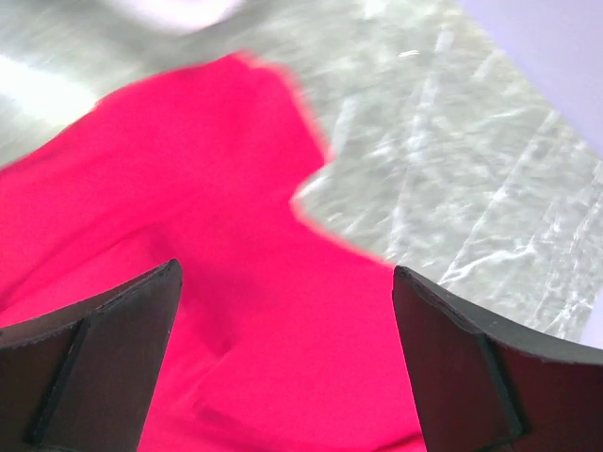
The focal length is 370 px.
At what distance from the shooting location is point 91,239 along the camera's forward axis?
0.989 ft

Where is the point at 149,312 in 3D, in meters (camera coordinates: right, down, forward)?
(-0.049, 0.027, 0.119)

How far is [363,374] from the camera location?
1.504 feet

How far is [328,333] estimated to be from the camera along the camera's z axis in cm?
42.4

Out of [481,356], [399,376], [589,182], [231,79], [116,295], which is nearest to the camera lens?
[481,356]

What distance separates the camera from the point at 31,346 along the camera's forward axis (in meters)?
0.069

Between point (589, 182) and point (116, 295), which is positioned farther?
point (589, 182)

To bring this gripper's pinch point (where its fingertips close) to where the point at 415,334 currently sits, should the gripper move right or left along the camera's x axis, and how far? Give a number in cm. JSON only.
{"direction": "right", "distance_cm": 4.3}

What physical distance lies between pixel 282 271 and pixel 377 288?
129mm

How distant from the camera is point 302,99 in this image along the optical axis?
0.365 meters

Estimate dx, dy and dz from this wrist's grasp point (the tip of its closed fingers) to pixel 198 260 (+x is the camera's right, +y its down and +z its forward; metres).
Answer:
(-0.090, 0.012, 0.197)

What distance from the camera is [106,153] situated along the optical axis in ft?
0.971

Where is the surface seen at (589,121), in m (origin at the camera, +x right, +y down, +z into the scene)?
(0.423, -0.156, 0.533)

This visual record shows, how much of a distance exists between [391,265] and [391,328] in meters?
0.083

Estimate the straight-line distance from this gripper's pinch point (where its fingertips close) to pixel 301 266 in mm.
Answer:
246

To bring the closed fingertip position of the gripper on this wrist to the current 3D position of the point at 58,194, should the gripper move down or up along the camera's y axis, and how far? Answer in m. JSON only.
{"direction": "up", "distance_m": 0.044}

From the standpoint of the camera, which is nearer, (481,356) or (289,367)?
(481,356)

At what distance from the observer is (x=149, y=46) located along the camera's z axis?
0.299m

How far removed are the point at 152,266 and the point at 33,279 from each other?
0.290ft

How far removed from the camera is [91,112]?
0.951 feet

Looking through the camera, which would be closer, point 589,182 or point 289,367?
point 289,367

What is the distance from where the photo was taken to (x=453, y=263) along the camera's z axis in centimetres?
49.6

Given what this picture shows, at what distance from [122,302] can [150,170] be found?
0.235 meters

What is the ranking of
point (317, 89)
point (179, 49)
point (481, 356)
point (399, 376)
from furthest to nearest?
point (399, 376) > point (317, 89) > point (179, 49) > point (481, 356)

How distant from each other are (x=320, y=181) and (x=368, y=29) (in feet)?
0.546

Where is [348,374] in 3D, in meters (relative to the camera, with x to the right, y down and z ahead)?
(0.058, 0.178, 0.448)

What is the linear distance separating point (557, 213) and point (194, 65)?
1.895ft
